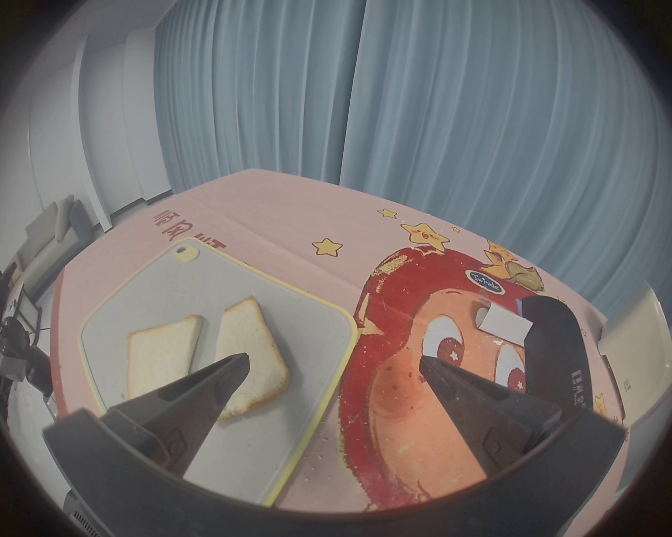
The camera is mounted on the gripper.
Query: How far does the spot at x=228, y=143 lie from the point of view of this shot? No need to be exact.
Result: 111 centimetres
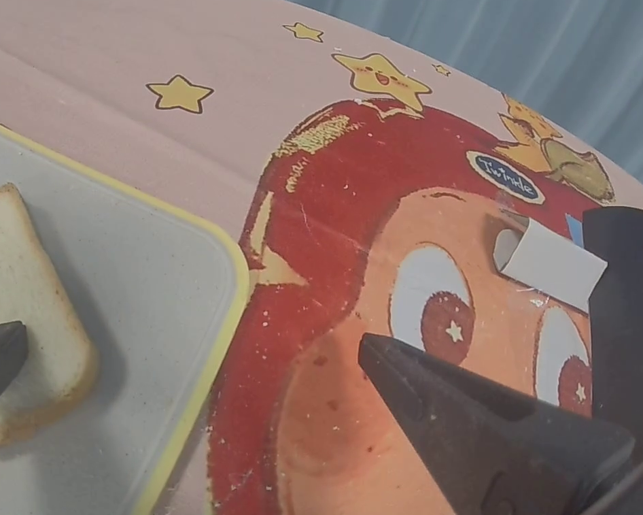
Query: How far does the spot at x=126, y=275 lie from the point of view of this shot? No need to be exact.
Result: 11 centimetres
